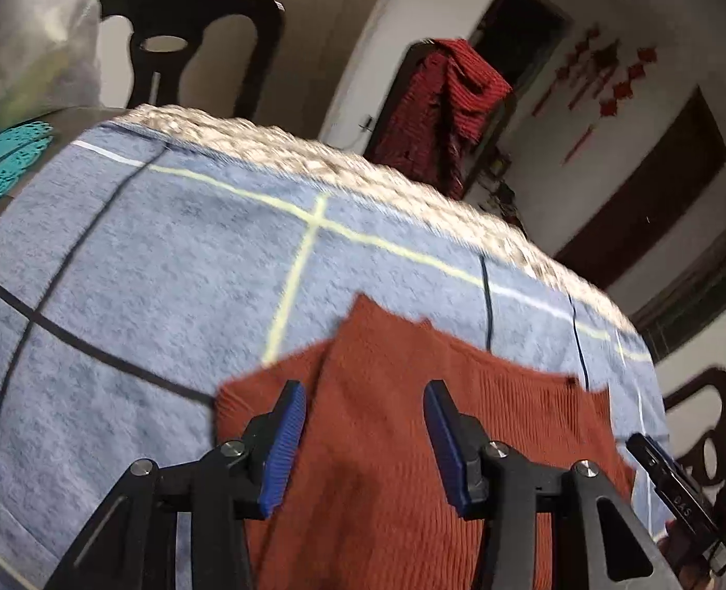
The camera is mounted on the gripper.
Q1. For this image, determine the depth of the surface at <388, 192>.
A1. Approx. 13.7 in.

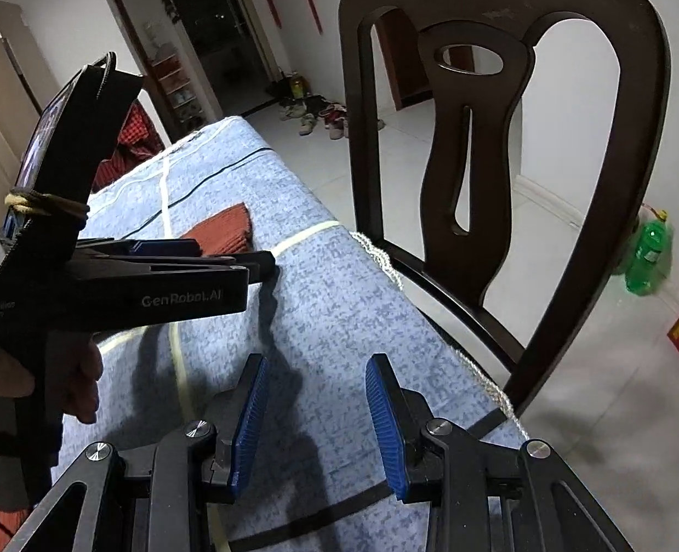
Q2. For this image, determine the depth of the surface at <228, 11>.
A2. Approx. 99.9 in.

